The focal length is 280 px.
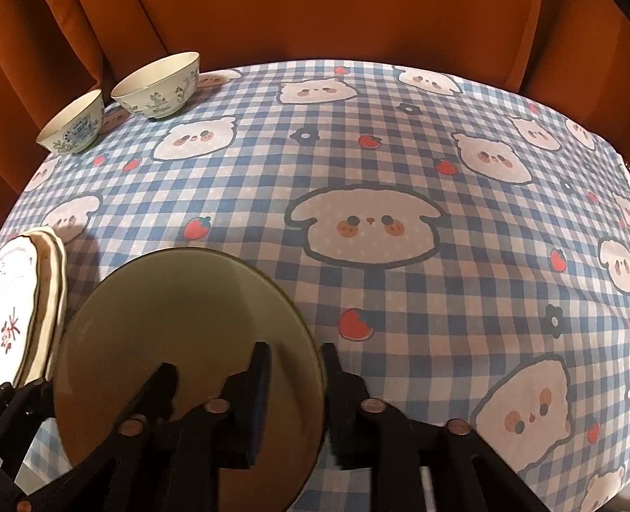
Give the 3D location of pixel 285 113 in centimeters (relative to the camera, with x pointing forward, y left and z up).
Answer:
(29.6, 3.1, 16.5)

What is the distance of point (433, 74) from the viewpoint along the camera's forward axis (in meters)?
0.354

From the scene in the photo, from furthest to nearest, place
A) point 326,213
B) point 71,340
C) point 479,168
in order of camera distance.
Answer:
point 479,168 → point 326,213 → point 71,340

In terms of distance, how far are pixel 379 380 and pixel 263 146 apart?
0.748ft

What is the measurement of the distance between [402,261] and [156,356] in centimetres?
16.6

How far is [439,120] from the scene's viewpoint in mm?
292

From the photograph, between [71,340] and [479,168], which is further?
[479,168]

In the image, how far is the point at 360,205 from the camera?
8.64 inches

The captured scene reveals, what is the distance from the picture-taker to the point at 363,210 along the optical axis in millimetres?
216

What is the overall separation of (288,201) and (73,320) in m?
0.173

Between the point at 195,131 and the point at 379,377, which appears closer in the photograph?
the point at 379,377

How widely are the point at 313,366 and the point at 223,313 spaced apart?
0.054 m

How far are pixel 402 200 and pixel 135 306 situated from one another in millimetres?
203

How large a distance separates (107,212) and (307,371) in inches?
10.41

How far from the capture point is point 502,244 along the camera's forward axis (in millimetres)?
200

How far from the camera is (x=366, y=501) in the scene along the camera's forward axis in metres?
0.114

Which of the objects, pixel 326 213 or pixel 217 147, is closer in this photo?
pixel 326 213

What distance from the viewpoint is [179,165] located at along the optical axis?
0.841 ft

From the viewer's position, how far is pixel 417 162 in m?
0.248

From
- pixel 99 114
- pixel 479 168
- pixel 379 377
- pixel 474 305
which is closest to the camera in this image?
pixel 379 377

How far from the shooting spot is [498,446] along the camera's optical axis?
0.404ft

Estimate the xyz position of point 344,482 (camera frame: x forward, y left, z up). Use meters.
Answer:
(0.121, -0.020, -0.126)

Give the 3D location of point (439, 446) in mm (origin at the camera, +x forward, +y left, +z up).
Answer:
(61, -37, -52)
